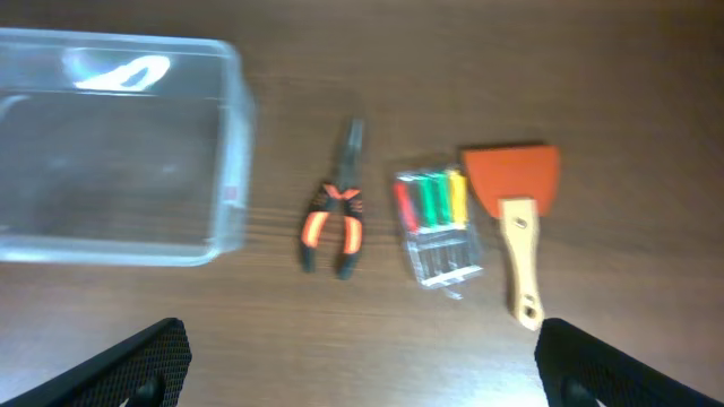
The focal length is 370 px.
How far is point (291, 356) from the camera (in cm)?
36.8
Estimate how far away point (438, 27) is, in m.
0.412
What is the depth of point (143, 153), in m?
0.392
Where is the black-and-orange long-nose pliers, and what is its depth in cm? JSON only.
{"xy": [337, 191], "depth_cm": 38.5}
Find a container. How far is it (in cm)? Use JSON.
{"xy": [127, 106], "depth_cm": 39.8}
